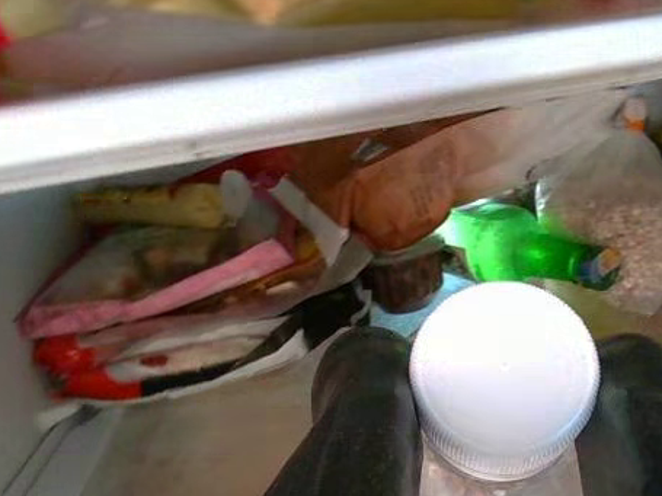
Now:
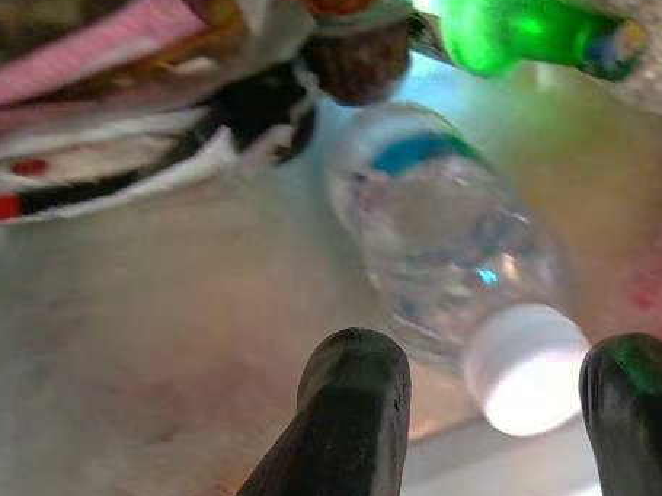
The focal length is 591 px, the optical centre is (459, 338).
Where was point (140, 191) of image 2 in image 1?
[229, 377]
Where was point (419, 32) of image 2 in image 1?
[450, 260]
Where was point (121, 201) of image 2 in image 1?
[215, 385]
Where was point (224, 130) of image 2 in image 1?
[299, 332]
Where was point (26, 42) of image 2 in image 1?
[168, 276]
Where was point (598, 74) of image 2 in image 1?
[589, 286]
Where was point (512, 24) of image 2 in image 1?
[519, 252]
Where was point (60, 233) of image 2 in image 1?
[165, 411]
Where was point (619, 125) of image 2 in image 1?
[607, 323]
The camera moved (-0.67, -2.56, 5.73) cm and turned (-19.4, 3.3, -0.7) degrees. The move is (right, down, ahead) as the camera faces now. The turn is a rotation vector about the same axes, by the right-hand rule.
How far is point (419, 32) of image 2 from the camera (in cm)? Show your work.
Same point in image 1: (450, 260)
Lens distortion: small
Corrected for the turn = (450, 260) rotated by (19.4, -3.3, 0.7) degrees = (415, 37)
Shift in y = 37 - 32 = 5 px, too small to triangulate
Depth: about 35.1 cm
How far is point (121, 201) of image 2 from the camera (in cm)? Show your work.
Same point in image 1: (215, 385)
Lens distortion: small
Corrected for the turn = (215, 385) rotated by (19.4, -3.3, 0.7) degrees = (166, 176)
Shift in x = 166 - 121 = 45 px
Pixels from centre = 166 - 459 = -293 px
Depth = (focal length * move right - pixels from centre * move ahead) / shift = (591 * (-0.67) - (-293) * 5.73) / 45 = (-395.97 - (-1678.89)) / 45 = 1282.92 / 45 = 28.5 cm
